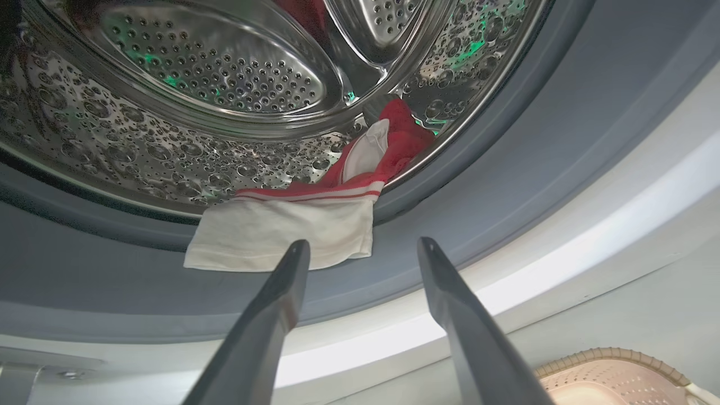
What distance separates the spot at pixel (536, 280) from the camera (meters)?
approx. 0.181 m
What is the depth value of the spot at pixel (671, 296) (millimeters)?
approx. 372 mm
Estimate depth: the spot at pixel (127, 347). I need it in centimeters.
approx. 13.1 cm
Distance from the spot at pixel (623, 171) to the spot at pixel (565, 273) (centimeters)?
approx. 7.1 cm
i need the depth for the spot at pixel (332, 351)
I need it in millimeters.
approx. 210 mm
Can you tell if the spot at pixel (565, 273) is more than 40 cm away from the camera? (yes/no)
no
